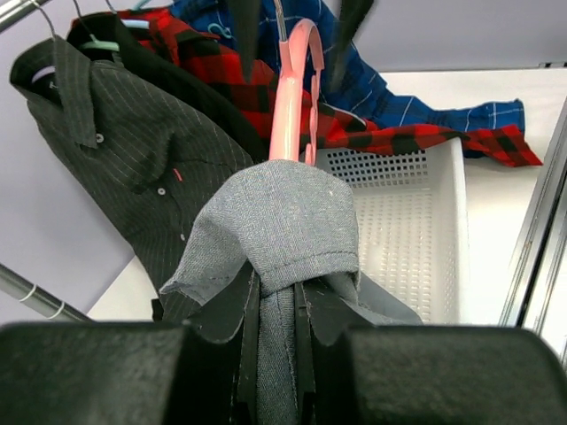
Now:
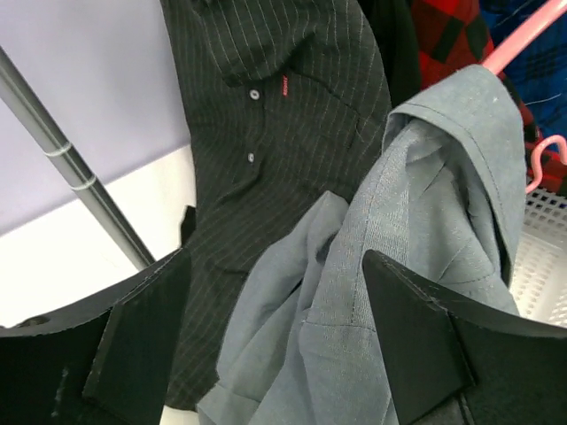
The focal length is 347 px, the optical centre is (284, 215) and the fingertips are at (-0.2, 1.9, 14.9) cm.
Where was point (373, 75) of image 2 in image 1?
[222, 140]
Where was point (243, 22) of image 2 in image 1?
[126, 149]
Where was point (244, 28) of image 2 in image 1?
[129, 152]
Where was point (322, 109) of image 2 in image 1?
[208, 175]
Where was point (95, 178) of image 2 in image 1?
[63, 303]
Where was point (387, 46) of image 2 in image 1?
[223, 119]
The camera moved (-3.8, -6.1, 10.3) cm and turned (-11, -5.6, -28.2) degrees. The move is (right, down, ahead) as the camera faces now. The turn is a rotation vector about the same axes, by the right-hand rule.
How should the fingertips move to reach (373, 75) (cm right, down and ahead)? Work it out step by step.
Same point in image 1: (222, 140)
Lens distortion: small
With the camera's turn undone = (222, 140) rotated by (11, 5.6, 28.2) degrees = (314, 56)
Shift in x = 314 − 373 = -59 px
Pixels from centre = 314 − 284 = 30 px
Depth = (focal length × move right − pixels from centre × move ahead) ÷ shift = (347 × (-3.8) − 30 × 10.3) ÷ (-59) = (-1318.6 − 309) ÷ (-59) = -1627.6 ÷ (-59) = 27.6 cm
Right of the camera ≈ 7.1 cm
Down from the camera ≈ -11.3 cm
From the fingertips = (right, down, depth) − fingertips = (7.1, -11.3, 27.6) − (-0.2, 1.9, 14.9) = (7.3, -13.2, 12.7) cm
Between the fingers? no
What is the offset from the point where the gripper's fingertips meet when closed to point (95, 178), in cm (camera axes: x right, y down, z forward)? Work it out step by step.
Same point in image 1: (63, 303)
Lens distortion: small
With the camera's turn undone = (63, 303) rotated by (11, 5.6, 28.2) degrees = (108, 135)
Shift in y = 135 − 178 = -43 px
Pixels from centre = 135 − 215 = -80 px
Depth = (focal length × move down − pixels from centre × move ahead) ÷ shift = (347 × (-6.1) − (-80) × 10.3) ÷ (-43) = (-2116.7 − (-824)) ÷ (-43) = -1292.7 ÷ (-43) = 30.1 cm
Right of the camera ≈ -16.6 cm
Down from the camera ≈ -3.3 cm
From the fingertips = (right, down, depth) − fingertips = (-16.6, -3.3, 30.1) − (-0.2, 1.9, 14.9) = (-16.4, -5.2, 15.2) cm
Between the fingers? no
